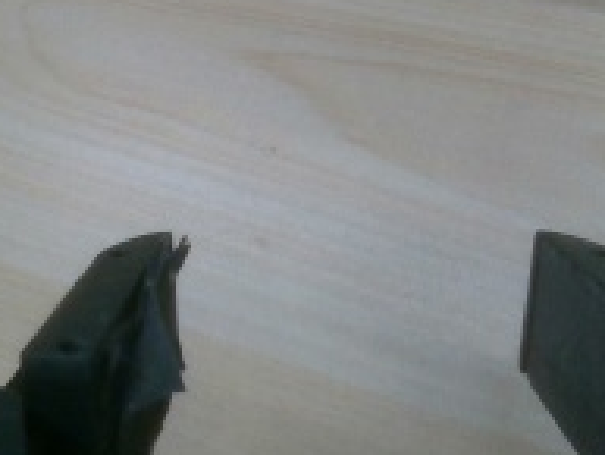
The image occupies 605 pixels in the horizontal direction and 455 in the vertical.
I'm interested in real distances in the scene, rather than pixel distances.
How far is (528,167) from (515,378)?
45 mm

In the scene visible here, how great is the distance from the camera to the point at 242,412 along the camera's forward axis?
0.462 feet

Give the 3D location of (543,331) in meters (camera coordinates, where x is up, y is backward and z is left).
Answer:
(-0.015, -0.096, -0.034)

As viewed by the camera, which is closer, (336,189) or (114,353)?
(114,353)

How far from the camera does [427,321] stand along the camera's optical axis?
0.462 feet

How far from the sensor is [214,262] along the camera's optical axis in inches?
6.04

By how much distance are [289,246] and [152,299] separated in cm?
6.9

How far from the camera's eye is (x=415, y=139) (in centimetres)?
15.6

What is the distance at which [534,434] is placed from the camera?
130 mm

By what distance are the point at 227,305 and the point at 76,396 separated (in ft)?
0.27

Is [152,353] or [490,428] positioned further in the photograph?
[490,428]

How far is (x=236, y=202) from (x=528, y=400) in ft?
0.25

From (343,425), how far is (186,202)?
0.06 m

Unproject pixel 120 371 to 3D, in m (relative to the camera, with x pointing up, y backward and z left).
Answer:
(-0.016, -0.073, 0.020)

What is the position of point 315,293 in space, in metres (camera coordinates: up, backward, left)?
(-0.014, -0.147, -0.003)

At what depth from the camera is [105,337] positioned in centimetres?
7.2

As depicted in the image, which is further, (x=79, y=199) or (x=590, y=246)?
(x=79, y=199)

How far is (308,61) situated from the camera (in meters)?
0.17

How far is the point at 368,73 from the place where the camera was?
6.44 inches

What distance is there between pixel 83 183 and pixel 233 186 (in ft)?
0.13

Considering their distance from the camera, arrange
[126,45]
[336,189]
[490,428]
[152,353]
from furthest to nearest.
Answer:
[126,45] → [336,189] → [490,428] → [152,353]

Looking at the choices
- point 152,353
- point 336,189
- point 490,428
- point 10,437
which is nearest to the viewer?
point 10,437

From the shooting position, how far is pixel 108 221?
0.530 ft
